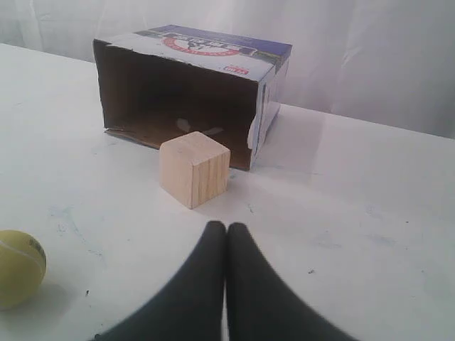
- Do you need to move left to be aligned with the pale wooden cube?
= yes
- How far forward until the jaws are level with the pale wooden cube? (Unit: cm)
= 25.0
